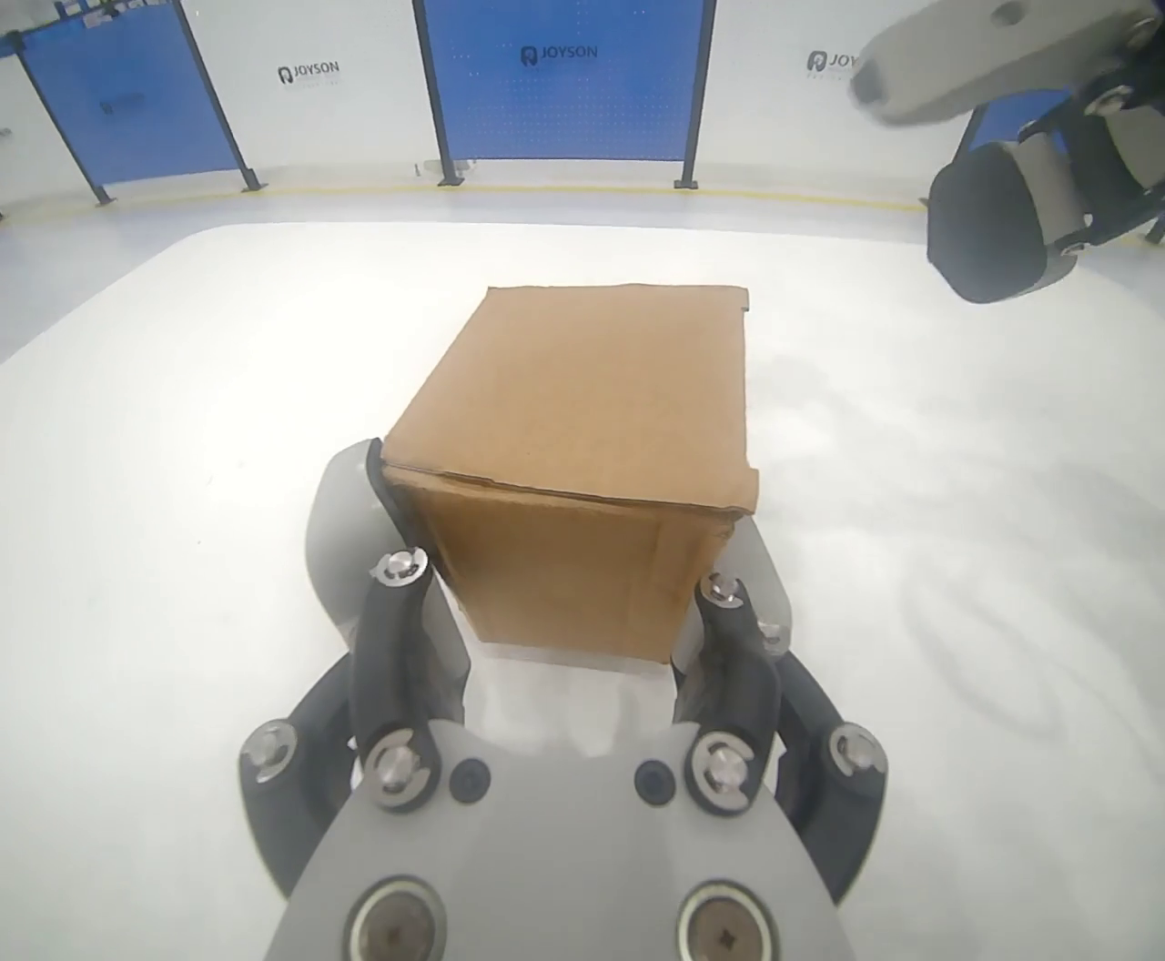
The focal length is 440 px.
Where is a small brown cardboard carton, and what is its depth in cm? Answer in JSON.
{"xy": [568, 459], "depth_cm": 9.1}
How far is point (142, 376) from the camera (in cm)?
29.1
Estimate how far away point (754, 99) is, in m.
2.222
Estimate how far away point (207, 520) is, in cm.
20.6
